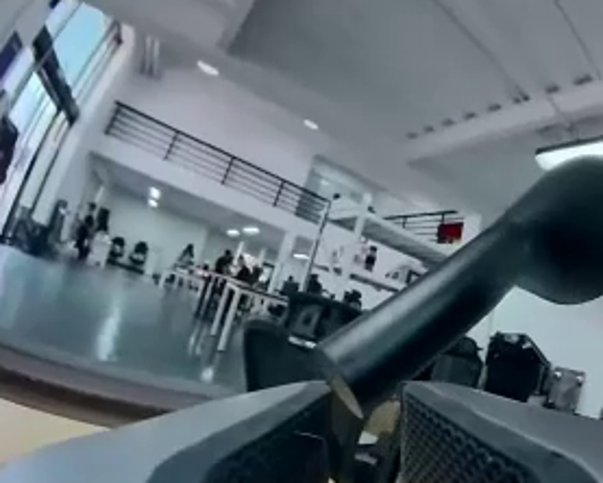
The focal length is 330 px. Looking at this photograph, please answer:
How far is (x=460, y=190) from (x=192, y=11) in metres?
3.180

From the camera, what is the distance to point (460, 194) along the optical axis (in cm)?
346.7

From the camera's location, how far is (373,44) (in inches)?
77.02

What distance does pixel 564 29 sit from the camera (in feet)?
3.961

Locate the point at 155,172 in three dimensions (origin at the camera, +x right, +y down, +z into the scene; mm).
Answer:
(-2366, -1075, 5157)

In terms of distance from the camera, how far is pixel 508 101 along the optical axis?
6.385ft

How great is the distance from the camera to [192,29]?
2.156 metres

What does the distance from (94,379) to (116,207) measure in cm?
460.6

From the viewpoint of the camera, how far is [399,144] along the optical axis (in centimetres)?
303.8

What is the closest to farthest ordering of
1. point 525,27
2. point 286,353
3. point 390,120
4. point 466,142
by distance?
point 286,353 → point 525,27 → point 466,142 → point 390,120

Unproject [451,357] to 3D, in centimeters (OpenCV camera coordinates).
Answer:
(114.4, 93.3, 231.5)

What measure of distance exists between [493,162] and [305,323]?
8.851ft

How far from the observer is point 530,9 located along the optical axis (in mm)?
1218

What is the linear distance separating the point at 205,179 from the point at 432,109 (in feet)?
12.910

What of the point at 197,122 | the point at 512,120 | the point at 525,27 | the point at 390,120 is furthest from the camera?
the point at 197,122

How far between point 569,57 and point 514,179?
170.7cm

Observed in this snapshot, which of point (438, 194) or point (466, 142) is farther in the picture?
point (438, 194)

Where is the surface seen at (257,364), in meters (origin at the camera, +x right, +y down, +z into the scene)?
(-0.154, 0.415, 1.094)

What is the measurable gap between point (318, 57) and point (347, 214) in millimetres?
1229

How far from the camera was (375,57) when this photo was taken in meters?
2.075

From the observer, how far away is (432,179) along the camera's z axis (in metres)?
3.245

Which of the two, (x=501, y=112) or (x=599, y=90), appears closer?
(x=599, y=90)

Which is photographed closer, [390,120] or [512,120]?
[512,120]
